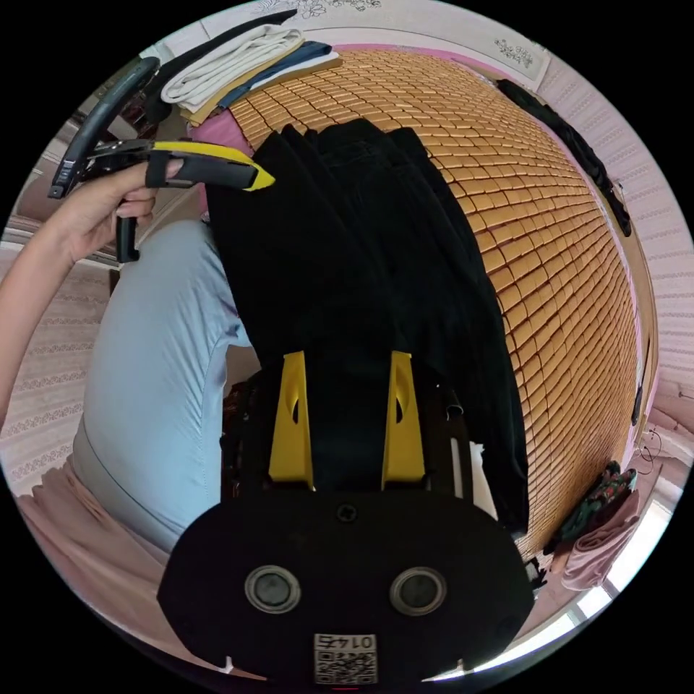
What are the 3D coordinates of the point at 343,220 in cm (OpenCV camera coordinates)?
(-0.5, -12.9, 17.2)

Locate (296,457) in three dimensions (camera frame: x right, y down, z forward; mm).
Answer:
(-18, 36, 63)

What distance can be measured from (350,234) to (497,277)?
17.9 cm

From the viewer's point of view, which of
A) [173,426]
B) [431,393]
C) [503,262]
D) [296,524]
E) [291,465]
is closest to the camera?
[296,524]

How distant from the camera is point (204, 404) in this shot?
0.636 ft

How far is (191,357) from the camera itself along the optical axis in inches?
6.94

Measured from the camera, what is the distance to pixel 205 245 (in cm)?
17.6

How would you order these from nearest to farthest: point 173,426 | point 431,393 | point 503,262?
point 431,393, point 173,426, point 503,262

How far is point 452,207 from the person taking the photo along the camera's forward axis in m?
0.18

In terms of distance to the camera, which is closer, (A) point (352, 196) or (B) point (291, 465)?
(B) point (291, 465)

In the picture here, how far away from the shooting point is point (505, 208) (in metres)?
0.19

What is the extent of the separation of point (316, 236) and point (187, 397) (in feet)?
0.68

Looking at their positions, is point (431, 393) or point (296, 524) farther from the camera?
point (431, 393)

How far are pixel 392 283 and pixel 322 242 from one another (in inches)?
2.98

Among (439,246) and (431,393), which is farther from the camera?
(439,246)

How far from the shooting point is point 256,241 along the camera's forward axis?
0.542 ft

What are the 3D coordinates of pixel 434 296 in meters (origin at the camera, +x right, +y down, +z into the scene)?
(0.084, -0.056, 0.185)

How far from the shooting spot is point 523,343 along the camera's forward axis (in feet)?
0.67

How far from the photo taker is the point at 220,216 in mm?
161

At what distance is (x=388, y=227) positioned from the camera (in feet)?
0.58

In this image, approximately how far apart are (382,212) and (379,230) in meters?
0.02

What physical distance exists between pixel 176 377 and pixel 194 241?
149 millimetres

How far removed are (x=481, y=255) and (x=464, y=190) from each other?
0.312 feet
